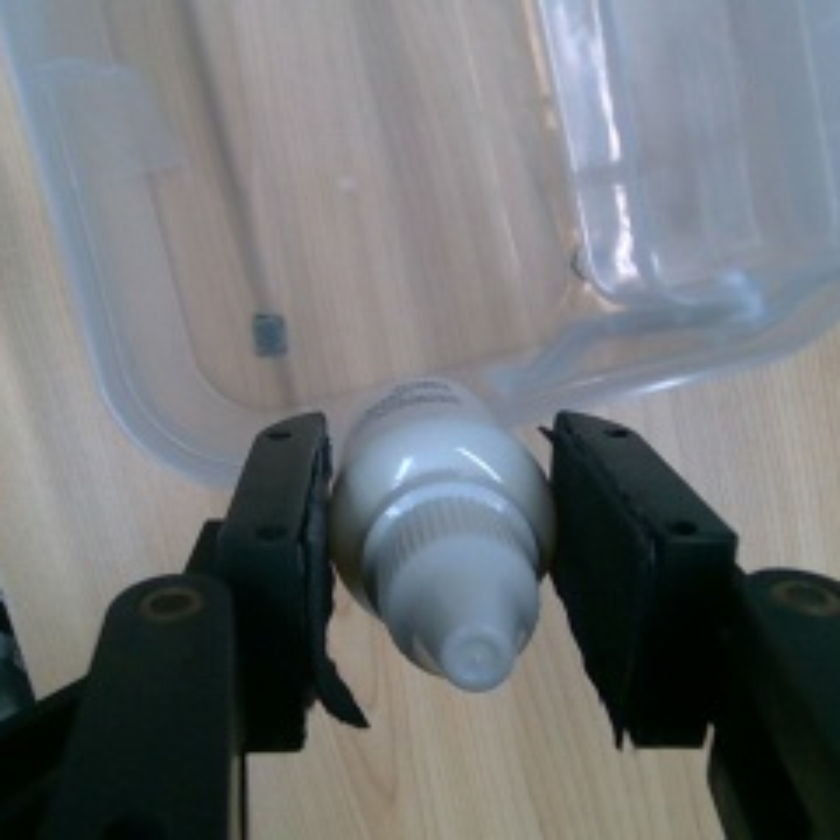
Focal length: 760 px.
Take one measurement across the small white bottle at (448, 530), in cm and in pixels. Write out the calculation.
True size ≈ 2.7 cm
Edge pixels: (366, 607), (530, 454)
Size in pixels = √((530 − 366)² + (607 − 454)²) = 224 px
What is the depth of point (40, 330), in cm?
26.6
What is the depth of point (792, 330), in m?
0.291
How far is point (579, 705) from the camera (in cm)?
30.3
